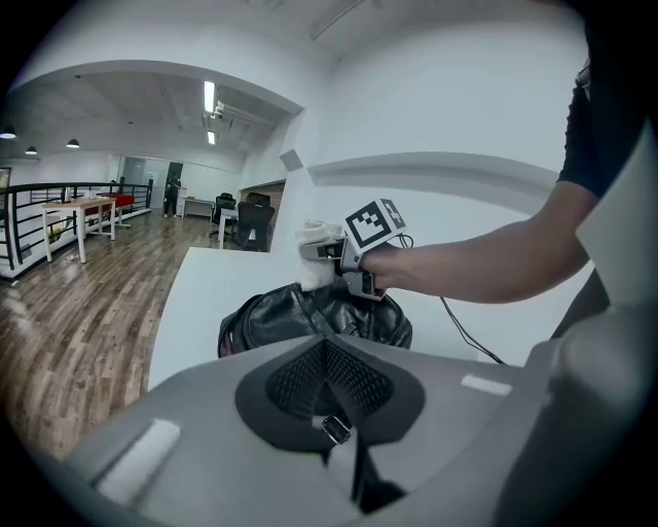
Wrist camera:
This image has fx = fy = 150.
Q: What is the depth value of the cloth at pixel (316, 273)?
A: It's 31.6 centimetres away.
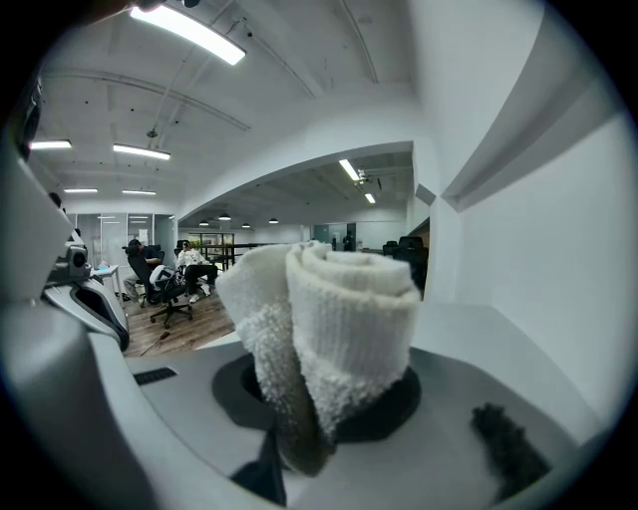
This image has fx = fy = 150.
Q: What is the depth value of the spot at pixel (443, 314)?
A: It's 52.2 centimetres away.
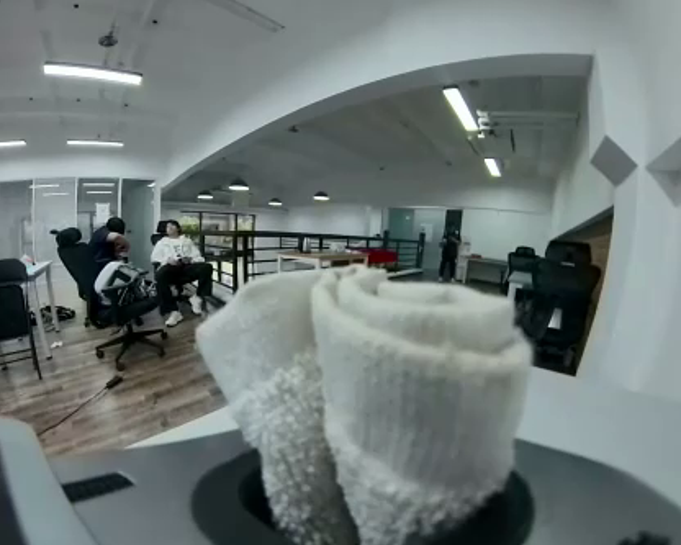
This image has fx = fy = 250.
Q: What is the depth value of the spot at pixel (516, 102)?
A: It's 266.2 centimetres away.
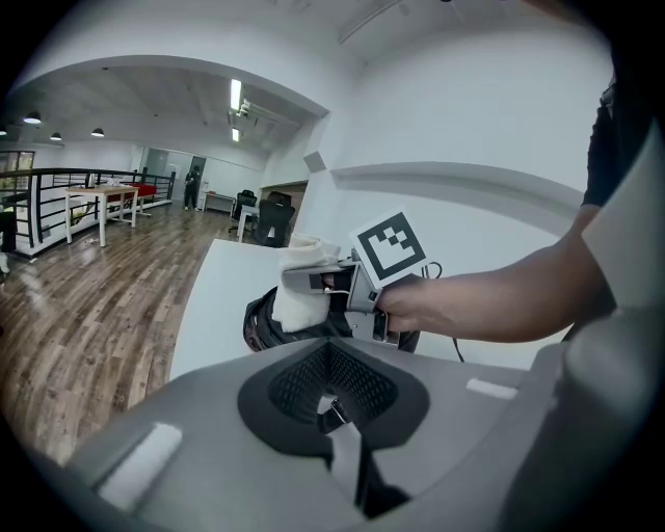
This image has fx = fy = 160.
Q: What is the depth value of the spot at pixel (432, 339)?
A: It's 43.8 centimetres away.
